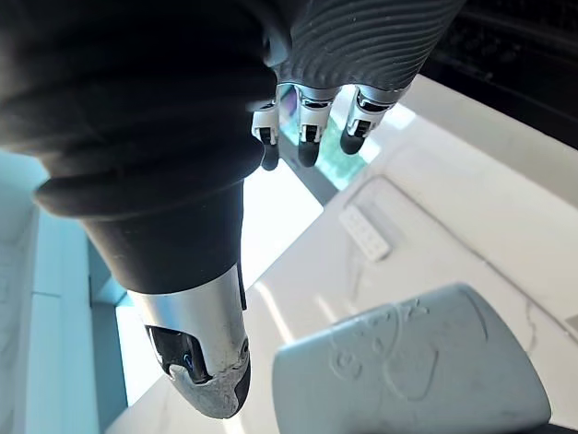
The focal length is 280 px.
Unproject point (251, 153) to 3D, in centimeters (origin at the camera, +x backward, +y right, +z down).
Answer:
(-5.8, -0.8, -1.3)

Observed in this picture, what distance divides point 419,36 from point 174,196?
0.302ft

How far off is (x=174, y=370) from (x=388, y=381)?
5.8 centimetres

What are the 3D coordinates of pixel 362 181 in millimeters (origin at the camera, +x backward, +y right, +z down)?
(-958, 250, -118)

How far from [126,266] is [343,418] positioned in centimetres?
7.2

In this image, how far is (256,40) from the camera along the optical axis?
0.174 ft

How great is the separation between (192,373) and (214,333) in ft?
0.044

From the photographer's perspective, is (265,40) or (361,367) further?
(361,367)

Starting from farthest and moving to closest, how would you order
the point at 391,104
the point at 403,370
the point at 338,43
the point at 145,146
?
the point at 391,104, the point at 338,43, the point at 403,370, the point at 145,146

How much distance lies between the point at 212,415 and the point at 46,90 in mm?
93

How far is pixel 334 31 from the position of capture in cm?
8.7

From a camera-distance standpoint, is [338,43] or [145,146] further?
[338,43]

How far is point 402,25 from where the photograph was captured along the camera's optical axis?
86 mm

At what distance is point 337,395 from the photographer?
0.266ft

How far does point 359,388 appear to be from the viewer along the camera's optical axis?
0.080 metres

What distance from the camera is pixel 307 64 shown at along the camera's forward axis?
105 millimetres

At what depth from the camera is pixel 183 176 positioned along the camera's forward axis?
0.051 metres

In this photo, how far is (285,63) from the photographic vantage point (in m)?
0.103

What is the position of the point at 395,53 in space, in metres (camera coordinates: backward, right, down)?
(-0.100, 0.037, -0.057)

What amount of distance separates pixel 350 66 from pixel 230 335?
0.343 feet

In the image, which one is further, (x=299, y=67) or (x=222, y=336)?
(x=299, y=67)

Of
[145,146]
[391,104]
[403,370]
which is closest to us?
[145,146]

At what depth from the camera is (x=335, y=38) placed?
90 mm
